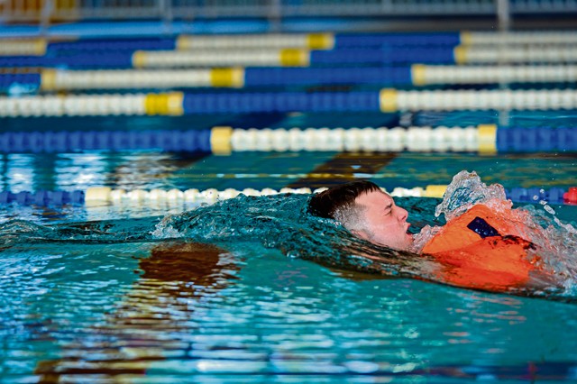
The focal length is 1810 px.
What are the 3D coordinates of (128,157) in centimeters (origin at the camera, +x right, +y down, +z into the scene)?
(-87, -19, 981)

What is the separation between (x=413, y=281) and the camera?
16.5ft

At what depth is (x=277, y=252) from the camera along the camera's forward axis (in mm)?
5602

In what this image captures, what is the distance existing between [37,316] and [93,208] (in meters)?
3.00

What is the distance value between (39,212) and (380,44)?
28.7ft

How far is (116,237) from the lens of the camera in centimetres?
627

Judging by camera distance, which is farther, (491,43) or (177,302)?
(491,43)

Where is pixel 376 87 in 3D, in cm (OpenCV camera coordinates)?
(66, -78, 1350)

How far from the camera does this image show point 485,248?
531cm

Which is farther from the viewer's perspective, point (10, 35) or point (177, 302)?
point (10, 35)

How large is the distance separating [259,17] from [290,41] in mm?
3968

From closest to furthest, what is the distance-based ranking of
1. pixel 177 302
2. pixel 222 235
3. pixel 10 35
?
1. pixel 177 302
2. pixel 222 235
3. pixel 10 35

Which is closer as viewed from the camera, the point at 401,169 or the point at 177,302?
the point at 177,302

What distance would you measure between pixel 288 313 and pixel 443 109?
23.2 ft

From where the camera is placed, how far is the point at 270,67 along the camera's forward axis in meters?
14.8

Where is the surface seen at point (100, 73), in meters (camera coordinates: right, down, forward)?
(-1.50, -0.95, 14.46)

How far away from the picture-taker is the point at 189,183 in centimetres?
856

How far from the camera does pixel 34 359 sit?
419 cm

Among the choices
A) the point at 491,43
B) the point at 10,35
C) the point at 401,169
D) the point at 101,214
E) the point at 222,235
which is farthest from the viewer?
the point at 10,35

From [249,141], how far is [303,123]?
1.16 metres

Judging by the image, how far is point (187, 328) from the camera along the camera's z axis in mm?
4482

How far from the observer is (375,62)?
1486cm

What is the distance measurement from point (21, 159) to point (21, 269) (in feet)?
14.5
